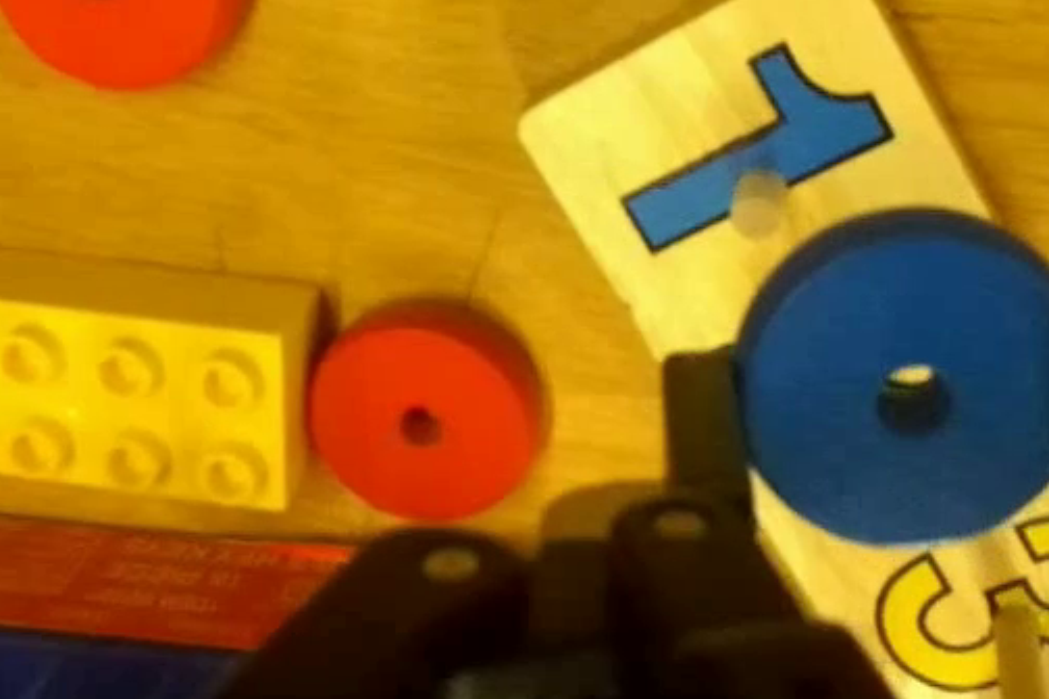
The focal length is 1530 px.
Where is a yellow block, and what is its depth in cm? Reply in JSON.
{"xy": [115, 387], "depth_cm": 23.1}
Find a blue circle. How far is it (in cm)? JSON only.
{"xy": [902, 456], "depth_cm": 16.4}
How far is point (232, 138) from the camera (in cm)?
23.6
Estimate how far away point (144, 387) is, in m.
0.228
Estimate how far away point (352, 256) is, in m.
0.241
